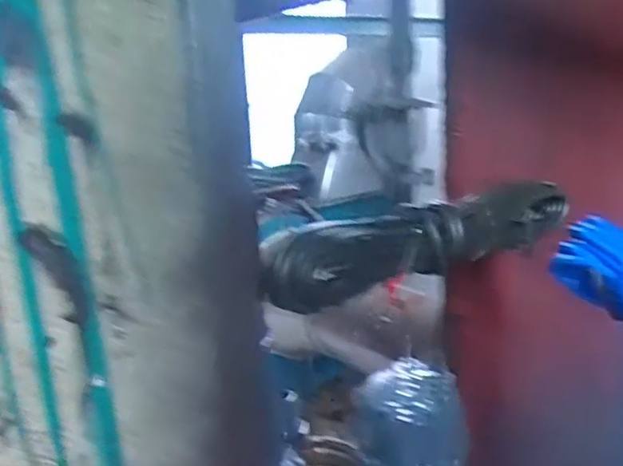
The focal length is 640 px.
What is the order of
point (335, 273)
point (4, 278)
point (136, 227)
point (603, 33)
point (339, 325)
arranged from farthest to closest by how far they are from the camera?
1. point (339, 325)
2. point (603, 33)
3. point (335, 273)
4. point (136, 227)
5. point (4, 278)

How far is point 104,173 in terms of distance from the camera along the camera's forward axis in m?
0.385

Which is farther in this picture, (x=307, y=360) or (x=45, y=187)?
(x=307, y=360)

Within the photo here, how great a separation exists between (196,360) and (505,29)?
39.53 inches

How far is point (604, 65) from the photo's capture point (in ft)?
4.030

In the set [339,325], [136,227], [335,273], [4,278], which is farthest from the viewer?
[339,325]

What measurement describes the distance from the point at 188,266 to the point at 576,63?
3.481ft

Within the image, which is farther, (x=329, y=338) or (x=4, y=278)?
(x=329, y=338)

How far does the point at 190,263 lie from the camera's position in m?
0.438

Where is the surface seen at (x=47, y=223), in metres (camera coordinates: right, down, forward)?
(-0.155, -0.006, 0.374)

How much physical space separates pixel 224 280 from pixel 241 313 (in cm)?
3.1

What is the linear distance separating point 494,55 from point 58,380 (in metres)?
1.022

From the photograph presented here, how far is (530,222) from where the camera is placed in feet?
2.233

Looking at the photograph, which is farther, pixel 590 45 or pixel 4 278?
pixel 590 45

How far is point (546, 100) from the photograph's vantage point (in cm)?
123.9

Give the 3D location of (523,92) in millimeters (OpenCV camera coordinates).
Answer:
(407, -269, 1223)

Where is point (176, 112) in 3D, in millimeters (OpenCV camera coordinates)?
(-88, -78, 413)

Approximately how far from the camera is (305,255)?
0.537m

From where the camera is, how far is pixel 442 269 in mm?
608

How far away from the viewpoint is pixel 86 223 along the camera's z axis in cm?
38.6

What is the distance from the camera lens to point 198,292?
17.55 inches

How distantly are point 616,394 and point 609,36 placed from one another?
2.230 feet

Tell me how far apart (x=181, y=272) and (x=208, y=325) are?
0.151 ft
